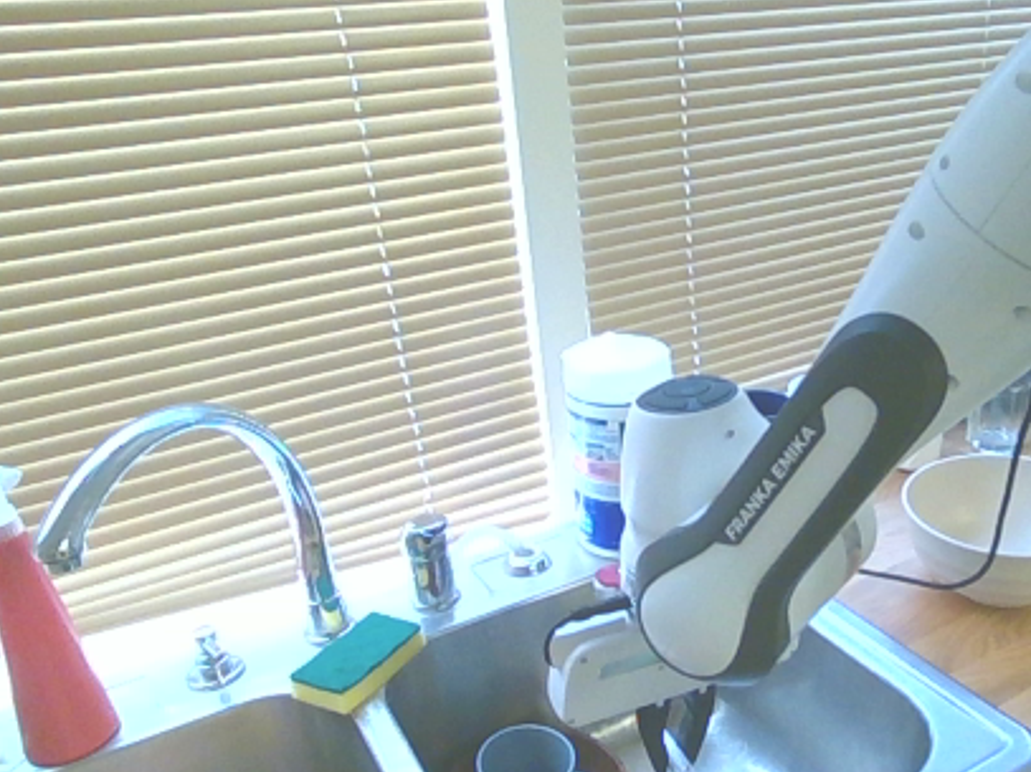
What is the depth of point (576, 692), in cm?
72.4
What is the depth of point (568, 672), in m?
0.714
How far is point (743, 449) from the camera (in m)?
0.645
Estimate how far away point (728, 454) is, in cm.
64.8
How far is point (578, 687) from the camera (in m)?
0.723
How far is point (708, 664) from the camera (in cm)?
56.7
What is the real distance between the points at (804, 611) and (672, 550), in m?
0.088
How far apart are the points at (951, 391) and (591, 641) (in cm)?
34.6
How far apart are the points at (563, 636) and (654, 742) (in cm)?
14.3
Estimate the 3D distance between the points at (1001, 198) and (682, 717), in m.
0.509
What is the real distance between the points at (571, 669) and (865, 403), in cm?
33.6
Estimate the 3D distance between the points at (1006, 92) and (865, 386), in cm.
14.4
